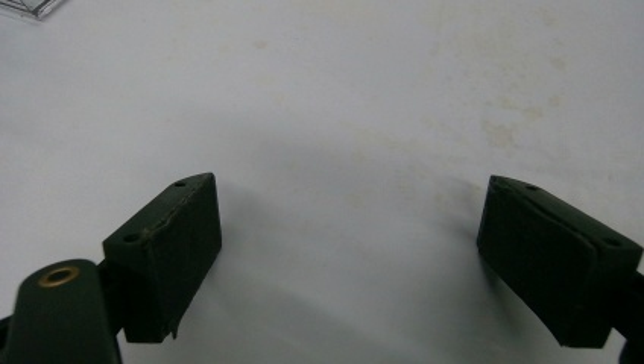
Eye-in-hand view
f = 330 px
Given the white sheet at (357, 114) and the spot at pixel (142, 348), the farther one from the lens is the white sheet at (357, 114).
Given the spot at pixel (441, 91) and the spot at pixel (284, 191), the farther one from the lens is the spot at pixel (441, 91).
Given the spot at pixel (368, 158) and the spot at pixel (412, 346), the farther one from the lens is the spot at pixel (368, 158).
In this image, the depth of the spot at pixel (66, 213) is roughly 0.11 meters.
The camera depth at the spot at pixel (55, 190) is 0.11 meters.
A string stretched from the white sheet at (357, 114) to the spot at pixel (412, 346) would measure 0.08 meters.
The distance of the spot at pixel (284, 191) from the spot at pixel (142, 348) is about 0.06 meters.
The actual distance between the spot at pixel (66, 213) and the spot at pixel (441, 91) is close to 0.15 meters.
